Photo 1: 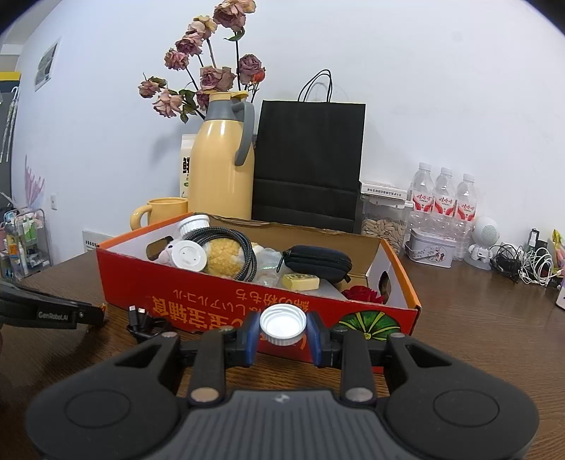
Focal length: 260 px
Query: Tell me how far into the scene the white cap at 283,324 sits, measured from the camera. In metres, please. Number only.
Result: 0.134
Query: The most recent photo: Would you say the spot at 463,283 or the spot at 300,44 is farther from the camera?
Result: spot at 300,44
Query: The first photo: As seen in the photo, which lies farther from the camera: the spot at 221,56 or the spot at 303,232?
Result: spot at 221,56
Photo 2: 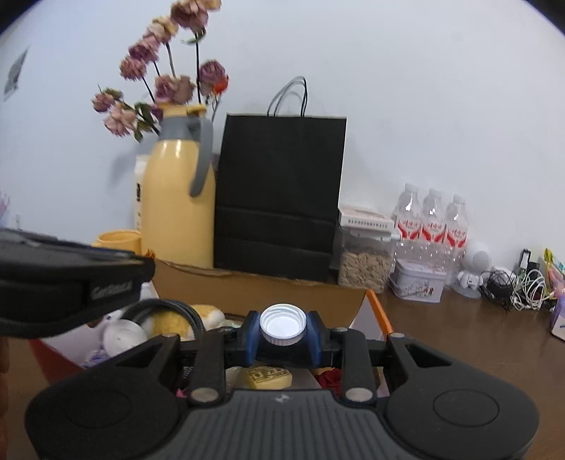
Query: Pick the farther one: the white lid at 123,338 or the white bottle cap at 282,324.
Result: white lid
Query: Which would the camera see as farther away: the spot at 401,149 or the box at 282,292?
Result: spot at 401,149
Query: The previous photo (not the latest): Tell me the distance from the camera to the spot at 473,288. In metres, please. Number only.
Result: 0.409
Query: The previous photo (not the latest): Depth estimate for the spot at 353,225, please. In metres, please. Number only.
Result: 0.567
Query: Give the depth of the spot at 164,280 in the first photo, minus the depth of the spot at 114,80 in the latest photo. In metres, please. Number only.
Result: -0.376
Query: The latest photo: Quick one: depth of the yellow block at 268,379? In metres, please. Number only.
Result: 0.176
